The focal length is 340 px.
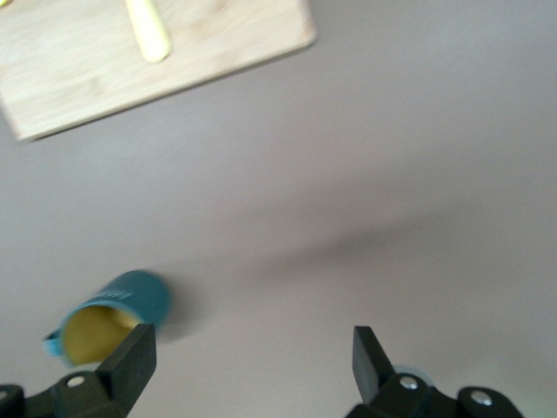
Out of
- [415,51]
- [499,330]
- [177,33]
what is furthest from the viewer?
[499,330]

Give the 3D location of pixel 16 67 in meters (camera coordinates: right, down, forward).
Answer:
(-0.278, -0.150, 0.351)

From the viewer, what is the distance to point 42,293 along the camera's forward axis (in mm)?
399

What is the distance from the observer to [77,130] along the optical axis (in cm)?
37.3

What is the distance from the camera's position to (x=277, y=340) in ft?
1.391

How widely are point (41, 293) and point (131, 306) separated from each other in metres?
0.160

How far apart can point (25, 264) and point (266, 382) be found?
1.071 ft

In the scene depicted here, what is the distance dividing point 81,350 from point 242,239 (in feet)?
0.648

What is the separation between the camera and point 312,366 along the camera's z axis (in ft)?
1.418

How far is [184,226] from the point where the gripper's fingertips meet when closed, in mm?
257

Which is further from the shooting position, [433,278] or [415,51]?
[433,278]

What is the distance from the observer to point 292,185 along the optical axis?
0.395 m

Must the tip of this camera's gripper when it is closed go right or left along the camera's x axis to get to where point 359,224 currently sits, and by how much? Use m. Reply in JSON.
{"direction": "right", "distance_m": 0.106}

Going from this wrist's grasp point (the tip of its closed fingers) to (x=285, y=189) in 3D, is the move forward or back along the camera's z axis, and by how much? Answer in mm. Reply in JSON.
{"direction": "forward", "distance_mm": 232}

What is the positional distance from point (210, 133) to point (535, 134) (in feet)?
1.268

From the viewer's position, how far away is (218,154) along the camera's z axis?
385 millimetres

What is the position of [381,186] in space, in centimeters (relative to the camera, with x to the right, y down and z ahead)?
(12.0, -2.8, 40.1)

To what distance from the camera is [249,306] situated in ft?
1.363

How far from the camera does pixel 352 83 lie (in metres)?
0.380

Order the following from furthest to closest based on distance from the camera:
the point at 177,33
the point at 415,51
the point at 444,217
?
the point at 444,217 → the point at 415,51 → the point at 177,33

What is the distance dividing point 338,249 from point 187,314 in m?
0.202

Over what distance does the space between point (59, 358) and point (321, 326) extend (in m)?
0.328

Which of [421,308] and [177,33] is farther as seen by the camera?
[421,308]

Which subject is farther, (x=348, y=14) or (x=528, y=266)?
(x=528, y=266)

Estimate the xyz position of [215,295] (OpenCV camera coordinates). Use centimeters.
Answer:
(-8.0, 10.4, 41.1)

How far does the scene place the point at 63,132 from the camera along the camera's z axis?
37.3 centimetres

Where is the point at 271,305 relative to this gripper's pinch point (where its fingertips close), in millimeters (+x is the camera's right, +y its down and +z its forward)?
(-1, 58, 253)
